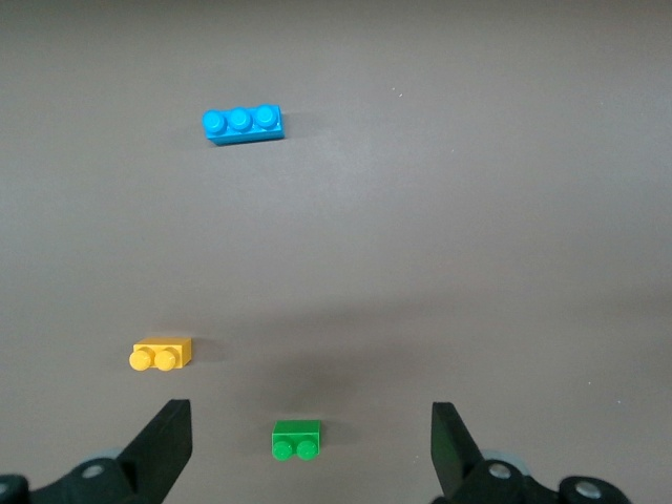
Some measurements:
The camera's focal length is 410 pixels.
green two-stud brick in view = true
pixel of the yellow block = (163, 355)
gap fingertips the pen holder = not in frame
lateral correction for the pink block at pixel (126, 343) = pink block not visible
